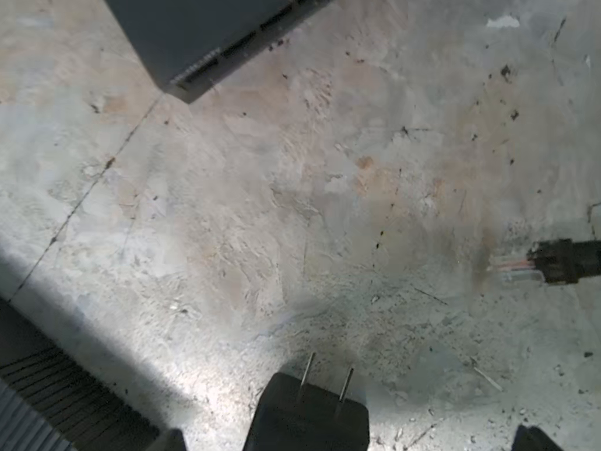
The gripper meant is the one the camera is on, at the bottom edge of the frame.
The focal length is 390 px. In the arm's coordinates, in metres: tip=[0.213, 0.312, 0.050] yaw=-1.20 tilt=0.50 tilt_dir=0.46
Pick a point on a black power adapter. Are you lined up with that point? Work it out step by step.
Black power adapter: pixel (308, 433)
Spot straight below the gripper: (351, 382)
Gap right in the image ≈ -0.012 m
Gap up in the image ≈ -0.007 m
Image right, in the arm's axes = (cos(yaw), sin(yaw)) = (cos(-1.20), sin(-1.20)) = (0.362, -0.932)
Image up, in the arm's axes = (-sin(yaw), cos(yaw)) = (0.932, 0.362)
Move = gap right · image right + gap up · image up = -0.012 · (0.362, -0.932) + (-0.007) · (0.932, 0.362) = (-0.011, 0.009) m
New position = tip + move = (0.213, 0.312) + (-0.011, 0.009) = (0.202, 0.321) m
Length of the move = √((-0.011)² + 0.009²) = 0.014 m
Lined up (within 0.02 m)? 0.014 < 0.02, so yes
